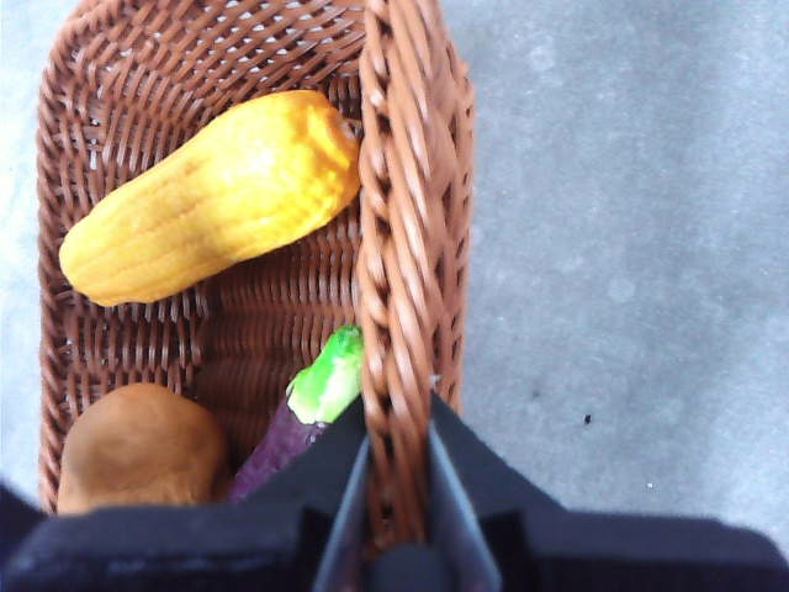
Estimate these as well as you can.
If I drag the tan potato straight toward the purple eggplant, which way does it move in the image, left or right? Right.
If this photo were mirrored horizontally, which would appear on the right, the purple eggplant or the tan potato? The tan potato.
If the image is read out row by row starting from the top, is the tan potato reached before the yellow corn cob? No.
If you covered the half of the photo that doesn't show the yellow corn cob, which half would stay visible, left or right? Left.
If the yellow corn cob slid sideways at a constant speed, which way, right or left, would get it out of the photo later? Right.
